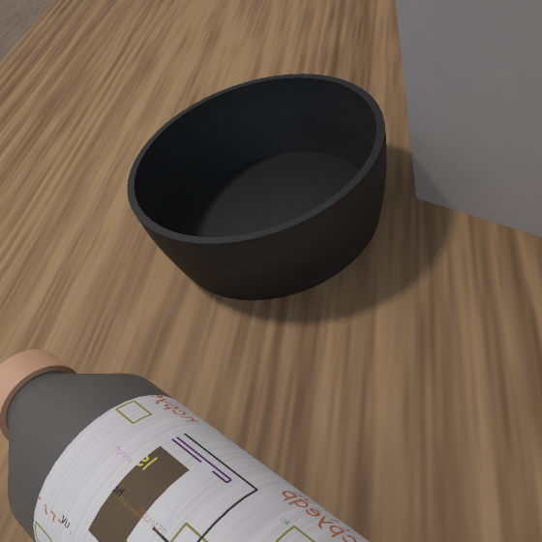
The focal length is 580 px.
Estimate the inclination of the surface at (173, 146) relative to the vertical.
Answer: approx. 5°
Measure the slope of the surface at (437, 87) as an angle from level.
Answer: approx. 90°
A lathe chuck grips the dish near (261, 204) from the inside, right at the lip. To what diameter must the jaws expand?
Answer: approx. 0.104 metres
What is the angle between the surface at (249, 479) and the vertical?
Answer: approx. 44°
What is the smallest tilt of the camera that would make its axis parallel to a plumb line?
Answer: approx. 45°
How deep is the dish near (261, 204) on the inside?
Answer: approx. 0.039 metres
